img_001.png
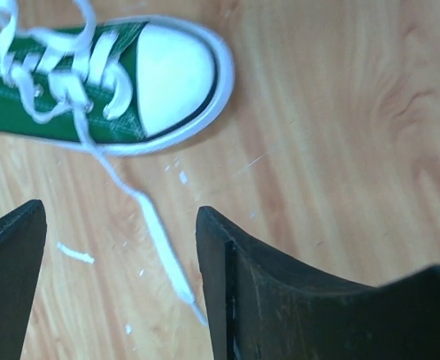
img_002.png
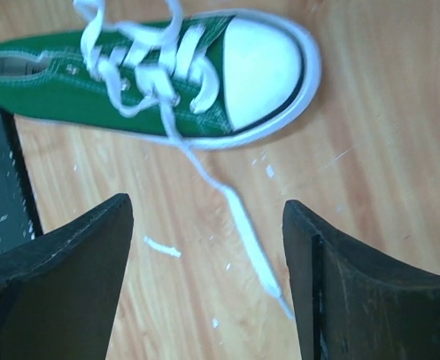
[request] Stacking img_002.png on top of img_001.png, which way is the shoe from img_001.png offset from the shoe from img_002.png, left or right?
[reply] left
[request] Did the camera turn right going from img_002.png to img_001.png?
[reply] yes
